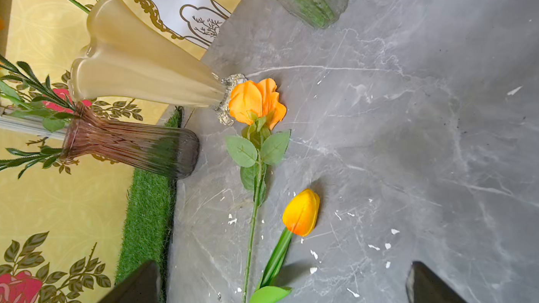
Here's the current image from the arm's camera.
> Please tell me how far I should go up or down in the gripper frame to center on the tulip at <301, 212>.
3.8 inches down
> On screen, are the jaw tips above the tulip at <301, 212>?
No
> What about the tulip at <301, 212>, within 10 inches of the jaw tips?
Yes
